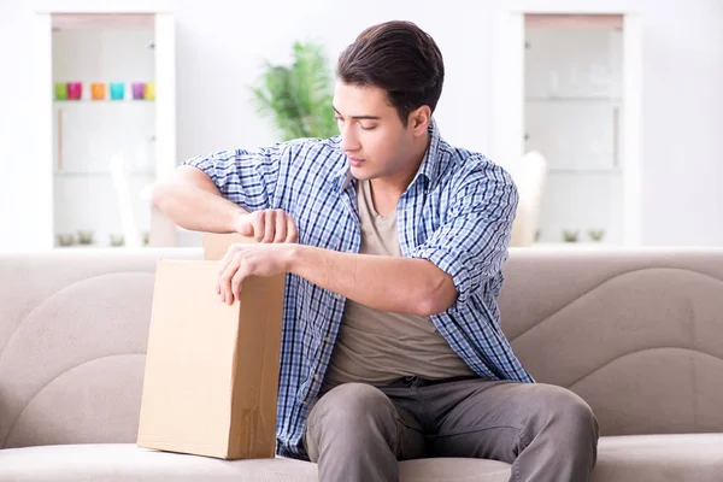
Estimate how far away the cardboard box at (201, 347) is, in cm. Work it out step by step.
Edges: (209, 261), (209, 457)
Real size ≈ 30.0 cm
Size in the image = 457 − 261 = 196 px
Focal length ≈ 2160 px
Distance from the camera = focal length × real size / size in the image = 2160 × 30.0 / 196 = 330.6 cm
